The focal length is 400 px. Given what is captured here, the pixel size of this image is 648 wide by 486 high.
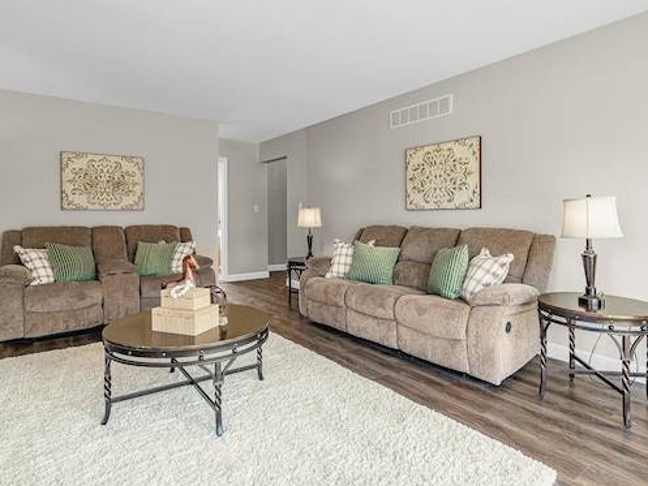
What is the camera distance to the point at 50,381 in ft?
8.44

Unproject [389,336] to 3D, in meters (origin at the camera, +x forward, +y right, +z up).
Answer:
(3.23, 0.51, -0.74)

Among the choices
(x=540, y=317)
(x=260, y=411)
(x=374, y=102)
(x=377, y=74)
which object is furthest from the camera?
(x=374, y=102)

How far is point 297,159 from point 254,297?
2.18 m

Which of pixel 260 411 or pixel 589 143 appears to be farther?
pixel 589 143

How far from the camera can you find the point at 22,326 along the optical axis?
3.36 m

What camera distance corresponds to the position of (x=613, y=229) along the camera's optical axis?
243 cm

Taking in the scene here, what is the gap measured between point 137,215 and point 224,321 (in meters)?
3.20

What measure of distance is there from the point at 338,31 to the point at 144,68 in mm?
1809

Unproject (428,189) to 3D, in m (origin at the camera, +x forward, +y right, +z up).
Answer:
(4.11, 1.05, 0.54)

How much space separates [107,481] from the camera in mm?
1626

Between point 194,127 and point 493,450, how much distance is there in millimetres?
4874

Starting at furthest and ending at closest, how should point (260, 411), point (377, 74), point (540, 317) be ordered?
point (377, 74) > point (540, 317) > point (260, 411)

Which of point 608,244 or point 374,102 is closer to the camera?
point 608,244

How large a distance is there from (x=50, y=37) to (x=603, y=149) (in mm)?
4089

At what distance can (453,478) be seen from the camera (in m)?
1.71

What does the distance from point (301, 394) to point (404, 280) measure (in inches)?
67.5

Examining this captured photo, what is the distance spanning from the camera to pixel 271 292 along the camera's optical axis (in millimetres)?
5765

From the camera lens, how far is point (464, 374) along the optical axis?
2.86 metres

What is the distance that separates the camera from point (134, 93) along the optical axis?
4158mm

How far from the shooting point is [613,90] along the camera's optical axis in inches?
114

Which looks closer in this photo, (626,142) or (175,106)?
(626,142)

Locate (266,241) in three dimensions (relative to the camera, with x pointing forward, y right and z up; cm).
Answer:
(716, -104, 3)
